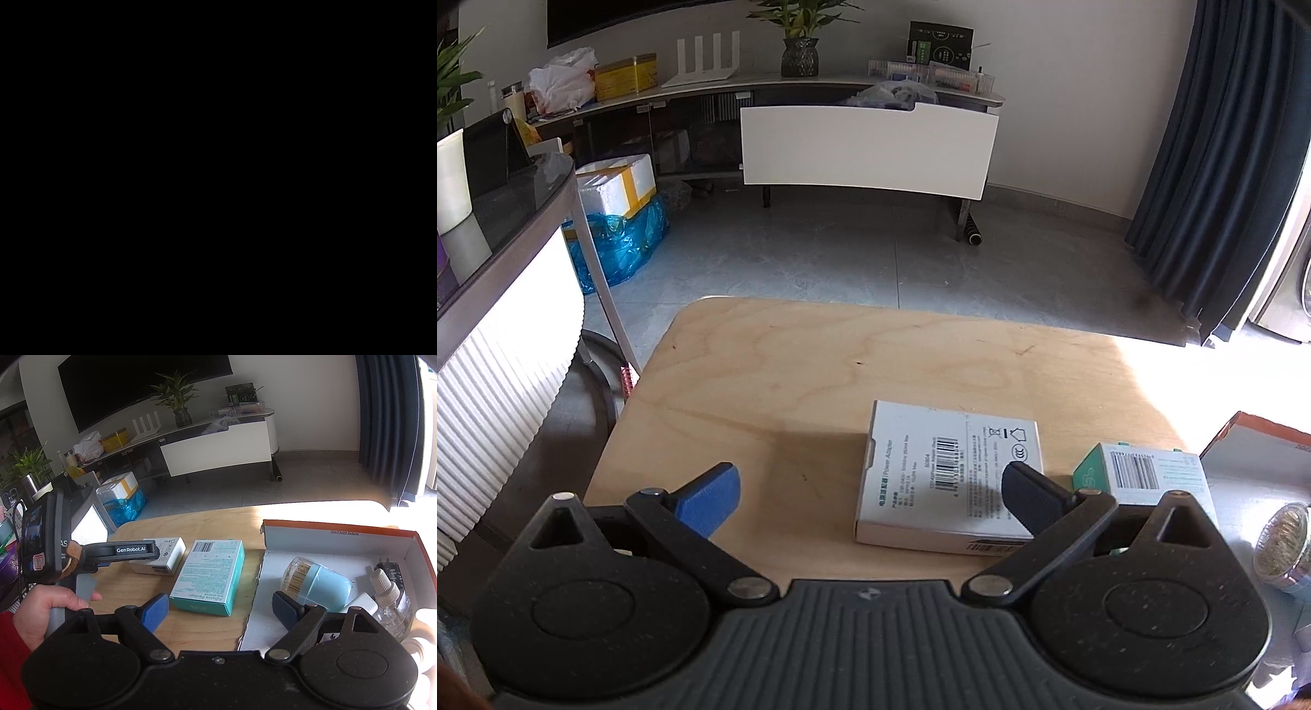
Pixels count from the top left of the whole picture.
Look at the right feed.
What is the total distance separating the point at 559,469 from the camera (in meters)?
0.52

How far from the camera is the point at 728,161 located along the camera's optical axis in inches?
41.17

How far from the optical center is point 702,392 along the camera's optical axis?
210 millimetres

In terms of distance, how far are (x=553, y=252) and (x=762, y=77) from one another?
33.87 inches

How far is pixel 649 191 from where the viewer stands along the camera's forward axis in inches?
35.21

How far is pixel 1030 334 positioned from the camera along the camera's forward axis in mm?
265

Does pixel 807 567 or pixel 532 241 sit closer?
pixel 807 567

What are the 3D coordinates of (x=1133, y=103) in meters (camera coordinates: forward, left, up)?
(0.943, -0.879, 0.927)

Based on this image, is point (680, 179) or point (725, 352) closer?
point (725, 352)

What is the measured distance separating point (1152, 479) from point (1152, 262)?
1.29 meters

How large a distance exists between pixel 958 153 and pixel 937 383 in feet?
2.62

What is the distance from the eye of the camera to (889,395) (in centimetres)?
21.9

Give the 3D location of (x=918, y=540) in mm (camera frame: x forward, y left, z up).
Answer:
(151, -17, -64)

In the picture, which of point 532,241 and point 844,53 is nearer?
point 532,241

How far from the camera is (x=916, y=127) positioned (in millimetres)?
775

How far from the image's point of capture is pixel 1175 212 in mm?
948
